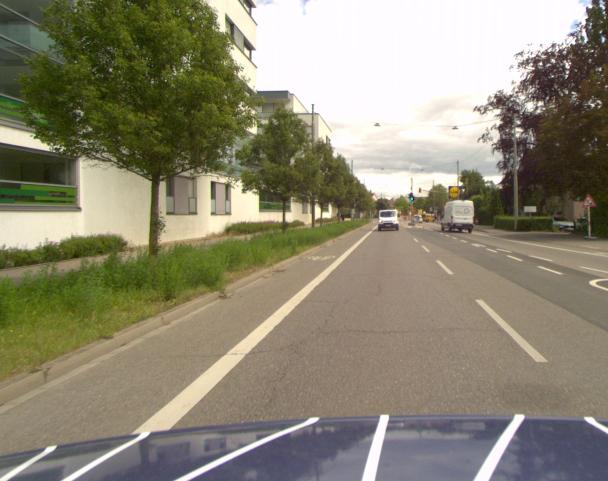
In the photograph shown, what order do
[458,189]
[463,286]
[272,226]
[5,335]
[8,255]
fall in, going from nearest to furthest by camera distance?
[5,335], [463,286], [8,255], [272,226], [458,189]

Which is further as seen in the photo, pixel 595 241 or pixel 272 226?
pixel 272 226

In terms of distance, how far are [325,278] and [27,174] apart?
1601cm

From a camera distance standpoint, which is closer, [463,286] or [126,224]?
[463,286]

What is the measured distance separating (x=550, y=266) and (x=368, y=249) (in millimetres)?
8092

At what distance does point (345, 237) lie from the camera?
1139 inches

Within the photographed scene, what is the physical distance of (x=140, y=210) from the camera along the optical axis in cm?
2154

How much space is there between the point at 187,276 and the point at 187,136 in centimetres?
284

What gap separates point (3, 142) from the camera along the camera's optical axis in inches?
581

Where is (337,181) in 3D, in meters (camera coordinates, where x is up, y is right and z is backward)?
(4.61, 2.89, -30.78)

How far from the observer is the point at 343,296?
329 inches

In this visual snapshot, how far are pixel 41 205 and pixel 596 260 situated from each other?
2180cm

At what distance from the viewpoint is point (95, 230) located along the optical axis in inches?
737

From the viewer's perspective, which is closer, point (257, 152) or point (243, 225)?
point (257, 152)

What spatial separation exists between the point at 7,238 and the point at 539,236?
106 feet

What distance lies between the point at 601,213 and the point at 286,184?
738 inches

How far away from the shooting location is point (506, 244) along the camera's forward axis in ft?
79.2

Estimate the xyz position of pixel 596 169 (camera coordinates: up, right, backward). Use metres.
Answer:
(4.26, 17.75, -20.89)

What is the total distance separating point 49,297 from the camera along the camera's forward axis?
8.55m

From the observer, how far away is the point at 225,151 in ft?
31.4

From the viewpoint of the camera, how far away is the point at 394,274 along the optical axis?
11.5 metres

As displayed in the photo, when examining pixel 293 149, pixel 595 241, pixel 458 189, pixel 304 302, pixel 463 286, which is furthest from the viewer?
pixel 458 189

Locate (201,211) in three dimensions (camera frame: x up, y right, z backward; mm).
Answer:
(1955, -6160, -27605)
